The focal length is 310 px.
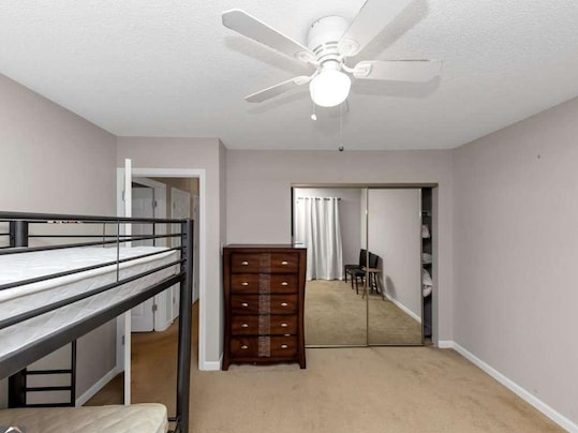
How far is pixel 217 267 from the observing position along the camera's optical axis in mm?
3112

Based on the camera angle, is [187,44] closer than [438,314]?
Yes

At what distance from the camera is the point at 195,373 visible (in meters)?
2.99

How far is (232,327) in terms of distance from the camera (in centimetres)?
310

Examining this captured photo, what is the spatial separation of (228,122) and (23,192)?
1.48 metres

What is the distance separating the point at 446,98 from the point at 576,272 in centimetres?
150

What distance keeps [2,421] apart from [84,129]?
2048 millimetres

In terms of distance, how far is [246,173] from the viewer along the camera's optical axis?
3.59m

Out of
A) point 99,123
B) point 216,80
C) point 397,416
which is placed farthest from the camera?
point 99,123

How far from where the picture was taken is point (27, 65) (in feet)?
5.71

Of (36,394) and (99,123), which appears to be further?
(99,123)

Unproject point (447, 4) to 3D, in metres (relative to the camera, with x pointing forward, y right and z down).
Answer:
(1.20, 0.63, -0.83)

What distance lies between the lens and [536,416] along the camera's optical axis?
2216 mm

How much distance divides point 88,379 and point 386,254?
312 cm

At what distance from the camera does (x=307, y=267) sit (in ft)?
11.2

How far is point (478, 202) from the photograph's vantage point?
3.06 m

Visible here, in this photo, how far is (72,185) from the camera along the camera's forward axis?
2.45m

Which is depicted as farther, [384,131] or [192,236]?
[384,131]

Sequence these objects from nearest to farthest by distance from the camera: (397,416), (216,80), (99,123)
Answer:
(216,80) < (397,416) < (99,123)

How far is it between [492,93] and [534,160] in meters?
0.79

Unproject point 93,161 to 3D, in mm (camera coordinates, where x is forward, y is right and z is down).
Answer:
(2741, -1691, -479)

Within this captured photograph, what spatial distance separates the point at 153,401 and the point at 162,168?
207cm

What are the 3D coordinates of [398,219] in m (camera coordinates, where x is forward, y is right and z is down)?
(3.60, 1.30, 0.03)
